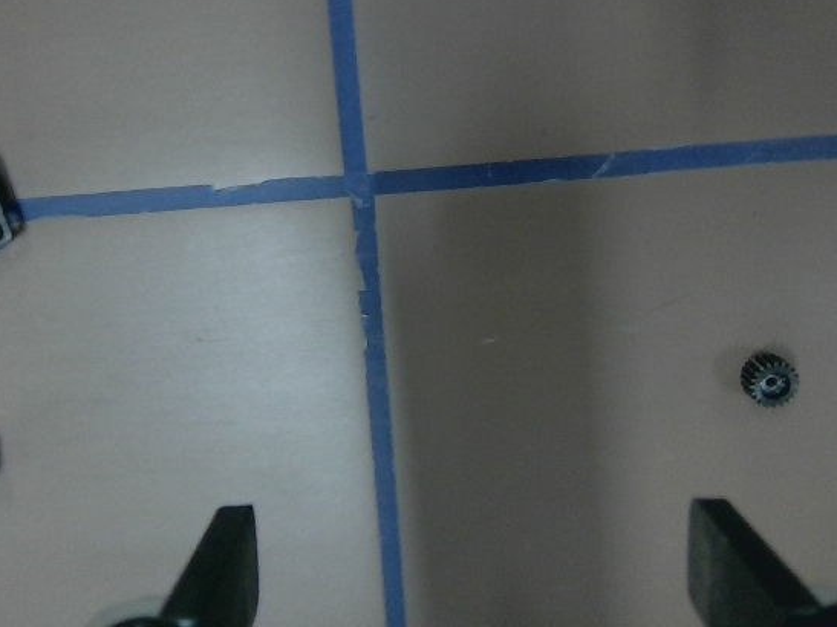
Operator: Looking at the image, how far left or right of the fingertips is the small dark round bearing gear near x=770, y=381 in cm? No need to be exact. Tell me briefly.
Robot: Looks like 14 centimeters right.
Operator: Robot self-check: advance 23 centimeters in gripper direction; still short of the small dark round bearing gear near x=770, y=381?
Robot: No.
